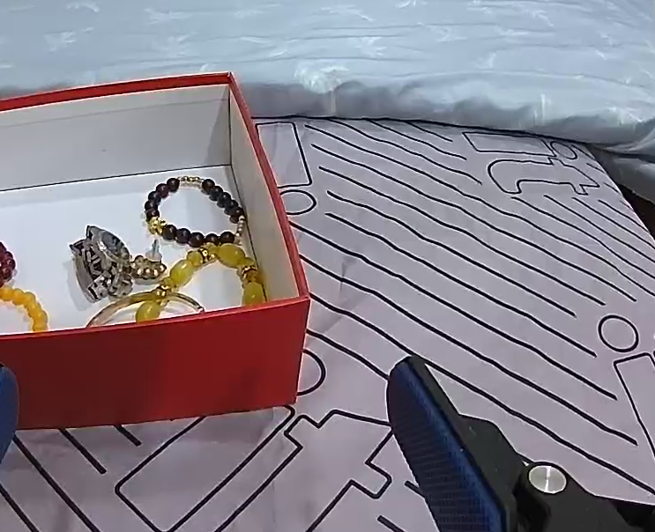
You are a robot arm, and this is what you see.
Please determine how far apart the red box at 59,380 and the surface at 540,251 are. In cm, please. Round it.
I get 27 cm.
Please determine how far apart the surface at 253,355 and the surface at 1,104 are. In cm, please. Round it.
I get 22 cm.
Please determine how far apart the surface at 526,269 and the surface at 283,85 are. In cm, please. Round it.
I get 21 cm.
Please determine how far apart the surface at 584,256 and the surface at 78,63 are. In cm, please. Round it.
I get 39 cm.
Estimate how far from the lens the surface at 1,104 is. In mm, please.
Roughly 269 mm from the viewpoint.
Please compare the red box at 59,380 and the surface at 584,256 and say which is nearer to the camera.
It's the red box at 59,380.
